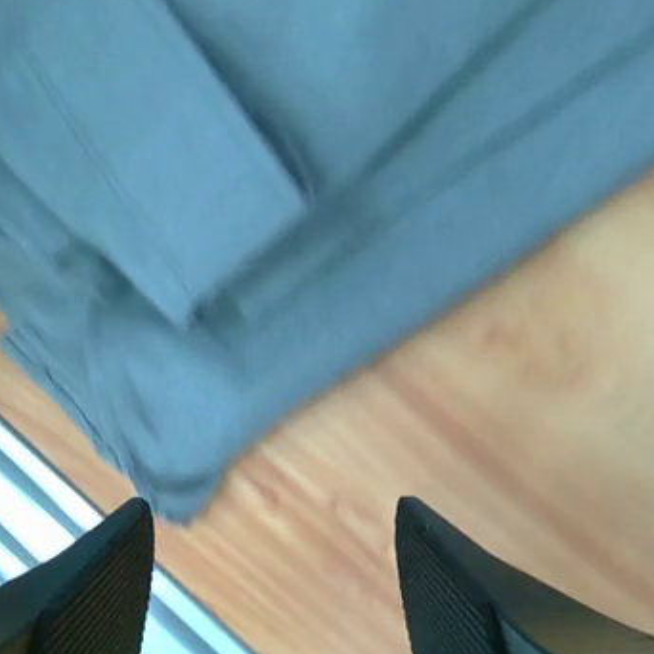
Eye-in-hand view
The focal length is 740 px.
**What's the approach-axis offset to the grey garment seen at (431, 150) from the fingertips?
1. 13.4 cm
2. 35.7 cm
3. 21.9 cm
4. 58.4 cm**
1. 13.4 cm

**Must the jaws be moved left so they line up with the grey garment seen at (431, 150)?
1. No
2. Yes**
1. No

